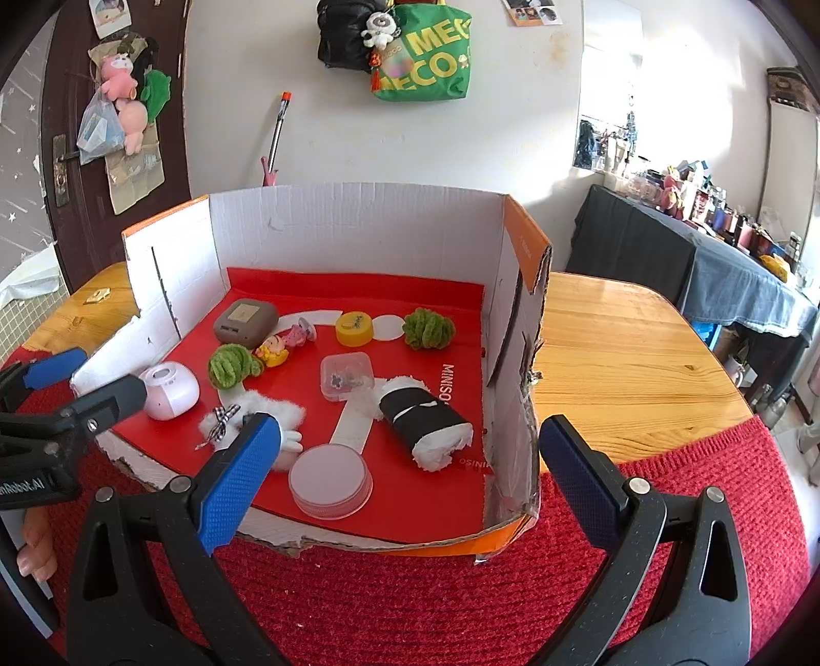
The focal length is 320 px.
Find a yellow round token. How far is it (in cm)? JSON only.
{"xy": [354, 327], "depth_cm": 24.2}
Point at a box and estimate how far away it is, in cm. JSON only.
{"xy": [454, 234], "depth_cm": 24.1}
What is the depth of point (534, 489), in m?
0.093
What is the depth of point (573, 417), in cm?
18.9
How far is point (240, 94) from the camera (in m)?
0.950
